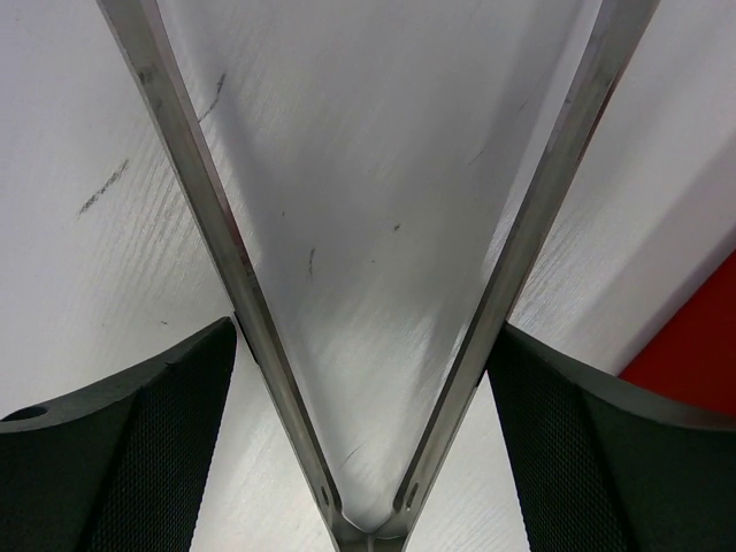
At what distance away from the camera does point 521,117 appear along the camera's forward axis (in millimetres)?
125

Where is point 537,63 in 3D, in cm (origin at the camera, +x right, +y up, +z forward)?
(4.5, 5.7, 11.9)

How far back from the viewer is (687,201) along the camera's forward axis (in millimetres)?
134

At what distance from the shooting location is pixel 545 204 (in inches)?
5.27

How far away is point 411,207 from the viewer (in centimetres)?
13.5

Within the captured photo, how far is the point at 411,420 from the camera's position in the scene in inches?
6.57

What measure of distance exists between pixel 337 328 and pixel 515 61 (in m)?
0.095

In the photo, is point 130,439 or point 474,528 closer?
point 130,439

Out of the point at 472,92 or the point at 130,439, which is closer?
the point at 130,439

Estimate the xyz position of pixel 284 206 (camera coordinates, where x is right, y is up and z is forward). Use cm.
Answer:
(-2.5, 2.1, 13.5)

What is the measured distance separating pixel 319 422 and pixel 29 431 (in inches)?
4.53

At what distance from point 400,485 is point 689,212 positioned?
0.141m

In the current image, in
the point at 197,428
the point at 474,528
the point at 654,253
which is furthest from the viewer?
the point at 474,528

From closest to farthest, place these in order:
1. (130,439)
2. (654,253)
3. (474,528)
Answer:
(130,439) < (654,253) < (474,528)

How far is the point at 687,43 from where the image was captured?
0.117m

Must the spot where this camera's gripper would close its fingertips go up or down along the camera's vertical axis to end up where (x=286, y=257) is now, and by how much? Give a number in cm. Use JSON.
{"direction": "up", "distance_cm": 2.5}

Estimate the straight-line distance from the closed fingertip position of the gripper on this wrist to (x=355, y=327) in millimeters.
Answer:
3

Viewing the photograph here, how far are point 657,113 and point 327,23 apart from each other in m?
0.093

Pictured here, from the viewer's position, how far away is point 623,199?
0.134 m

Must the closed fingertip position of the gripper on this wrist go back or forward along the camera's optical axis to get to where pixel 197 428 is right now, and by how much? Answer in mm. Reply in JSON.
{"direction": "back", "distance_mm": 34}

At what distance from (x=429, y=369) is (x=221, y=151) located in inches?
3.84

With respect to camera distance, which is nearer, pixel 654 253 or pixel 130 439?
pixel 130 439

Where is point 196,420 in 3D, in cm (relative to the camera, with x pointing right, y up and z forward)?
(-4.4, -3.6, 11.5)

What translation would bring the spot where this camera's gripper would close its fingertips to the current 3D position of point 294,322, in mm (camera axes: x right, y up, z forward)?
(-21, 4, 1)

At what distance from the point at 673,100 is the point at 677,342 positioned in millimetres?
74

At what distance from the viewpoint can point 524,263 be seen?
0.464ft

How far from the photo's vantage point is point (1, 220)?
5.36 inches
